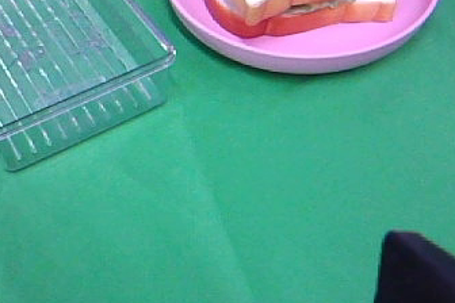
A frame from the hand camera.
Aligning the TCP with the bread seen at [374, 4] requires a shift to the right.
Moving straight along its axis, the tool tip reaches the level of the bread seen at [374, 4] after 39.0 cm.
